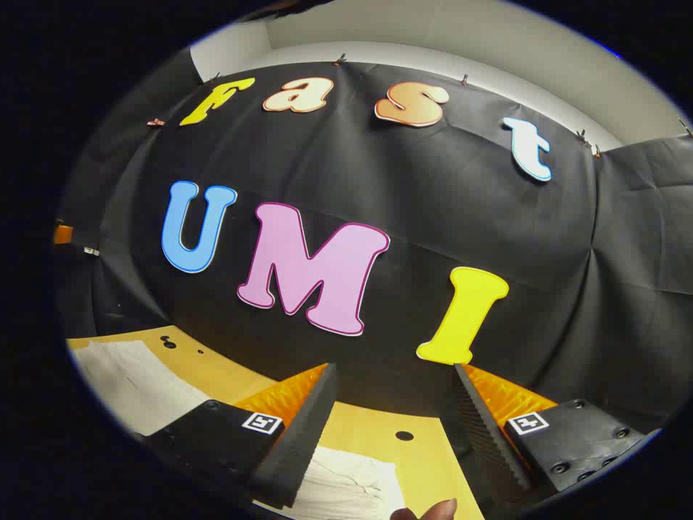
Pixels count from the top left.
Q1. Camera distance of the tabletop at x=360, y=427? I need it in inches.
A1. roughly 19.8in

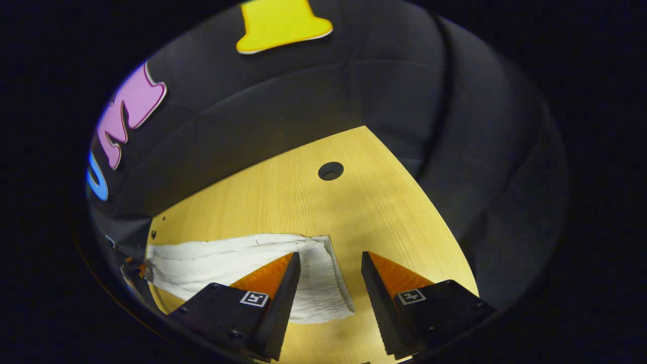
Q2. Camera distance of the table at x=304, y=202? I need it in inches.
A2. roughly 11.7in

